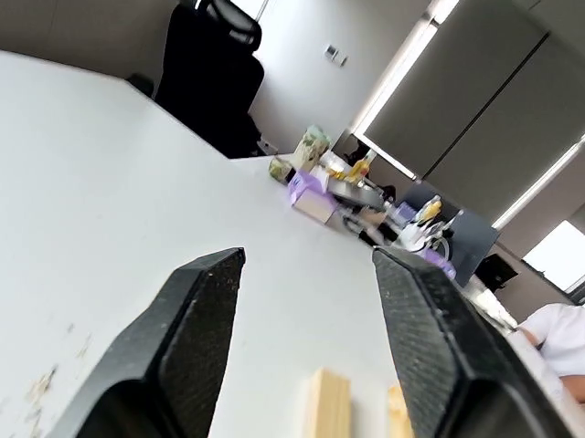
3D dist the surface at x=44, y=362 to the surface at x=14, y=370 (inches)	0.5
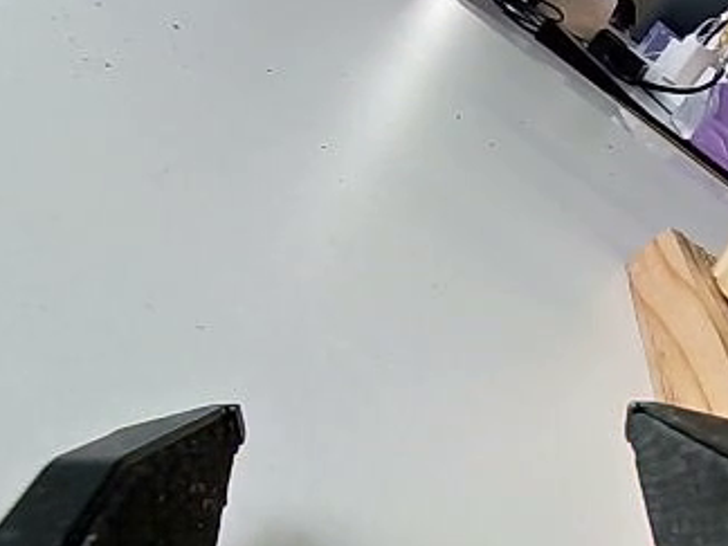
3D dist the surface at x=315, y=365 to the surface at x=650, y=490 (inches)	2.6
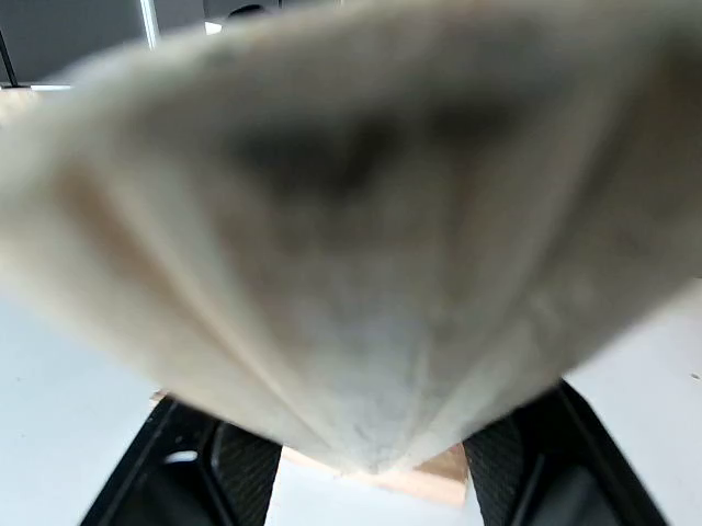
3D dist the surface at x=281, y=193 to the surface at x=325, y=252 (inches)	0.9
